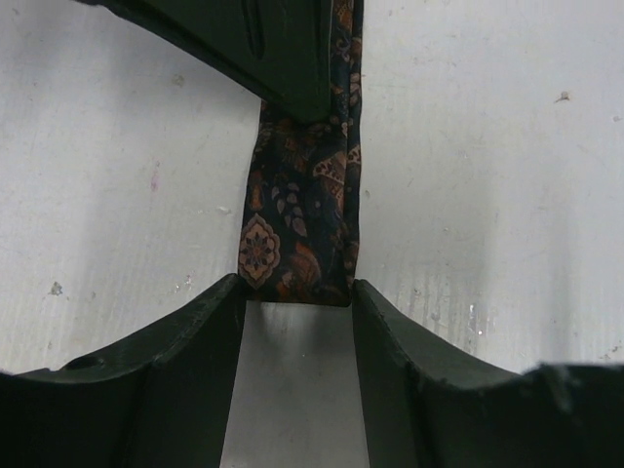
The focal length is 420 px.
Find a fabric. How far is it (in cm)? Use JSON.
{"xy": [299, 224], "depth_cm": 14.2}
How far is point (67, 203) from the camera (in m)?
0.162
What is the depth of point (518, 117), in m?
0.167
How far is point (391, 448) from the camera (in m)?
0.072
